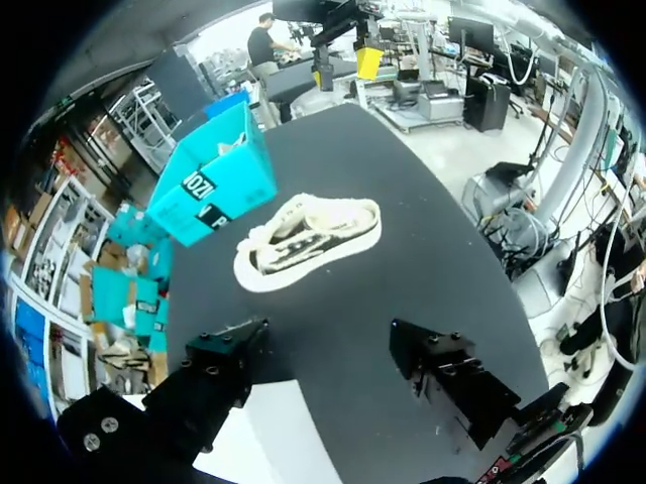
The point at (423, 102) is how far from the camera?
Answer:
1.50 meters.
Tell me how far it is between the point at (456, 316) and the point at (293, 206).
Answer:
0.30 meters.
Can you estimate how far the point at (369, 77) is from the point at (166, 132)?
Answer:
4.12 meters.
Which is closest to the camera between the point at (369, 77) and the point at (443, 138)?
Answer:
The point at (369, 77).
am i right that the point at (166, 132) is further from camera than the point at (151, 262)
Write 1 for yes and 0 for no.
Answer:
1
